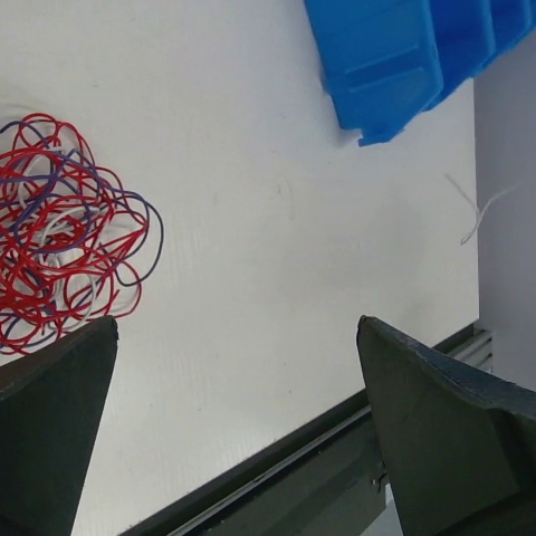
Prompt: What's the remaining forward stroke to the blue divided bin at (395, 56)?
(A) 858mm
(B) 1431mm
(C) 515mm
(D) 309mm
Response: D

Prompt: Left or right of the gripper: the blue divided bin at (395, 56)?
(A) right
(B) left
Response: A

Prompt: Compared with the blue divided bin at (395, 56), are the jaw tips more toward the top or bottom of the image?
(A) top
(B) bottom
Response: B

